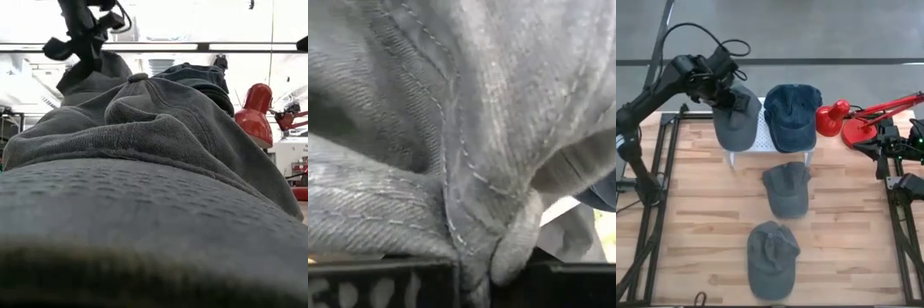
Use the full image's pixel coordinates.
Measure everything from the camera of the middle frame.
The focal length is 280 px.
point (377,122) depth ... 9.6 centimeters.
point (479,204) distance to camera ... 6.8 centimeters.
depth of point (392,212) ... 6.9 centimeters.
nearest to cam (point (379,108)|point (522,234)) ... Point (522,234).
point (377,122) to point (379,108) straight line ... 0.5 centimeters.
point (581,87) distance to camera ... 7.2 centimeters.
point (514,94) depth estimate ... 6.9 centimeters.
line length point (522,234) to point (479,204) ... 1.3 centimeters.
